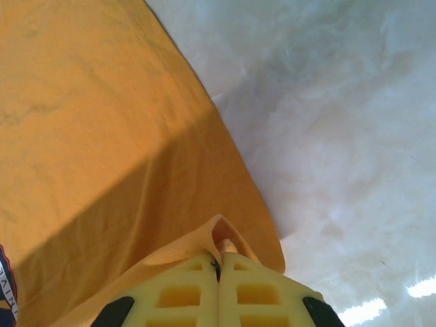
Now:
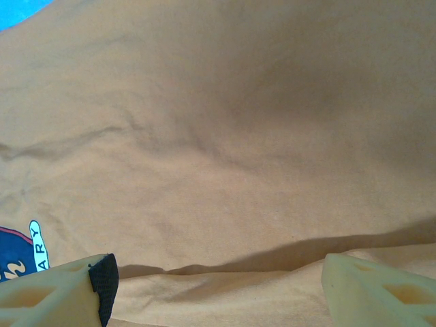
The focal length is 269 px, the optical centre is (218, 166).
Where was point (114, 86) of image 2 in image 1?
[31, 193]
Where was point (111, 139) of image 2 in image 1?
[39, 227]
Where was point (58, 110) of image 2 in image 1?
[5, 220]
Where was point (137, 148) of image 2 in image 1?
[54, 226]
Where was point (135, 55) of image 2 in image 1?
[36, 170]
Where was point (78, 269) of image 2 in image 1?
on the gripper
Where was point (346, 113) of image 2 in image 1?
[141, 163]
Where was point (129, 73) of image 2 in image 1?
[36, 182]
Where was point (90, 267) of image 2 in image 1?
on the gripper
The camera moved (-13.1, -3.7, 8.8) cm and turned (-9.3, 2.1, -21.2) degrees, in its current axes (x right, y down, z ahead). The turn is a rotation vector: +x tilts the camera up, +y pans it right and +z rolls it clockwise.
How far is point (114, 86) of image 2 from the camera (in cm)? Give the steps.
In image 1: (31, 193)
Lens distortion: small
Corrected for the turn = (31, 193) rotated by (9.3, -2.1, 21.2) degrees = (24, 76)
Shift in x = 24 − 114 = -90 px
Pixels from centre = 24 − 218 = -194 px
Depth = (focal length × move right − pixels from centre × move ahead) ÷ shift = (269 × (-13.1) − (-194) × 8.8) ÷ (-90) = (-3523.9 − (-1707.2)) ÷ (-90) = -1816.7 ÷ (-90) = 20.2 cm
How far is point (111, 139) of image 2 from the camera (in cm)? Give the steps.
In image 1: (39, 227)
Lens distortion: small
Corrected for the turn = (39, 227) rotated by (9.3, -2.1, 21.2) degrees = (23, 113)
Shift in x = 23 − 111 = -88 px
Pixels from centre = 23 − 218 = -195 px
Depth = (focal length × move right − pixels from centre × move ahead) ÷ shift = (269 × (-13.1) − (-195) × 8.8) ÷ (-88) = (-3523.9 − (-1716)) ÷ (-88) = -1807.9 ÷ (-88) = 20.5 cm
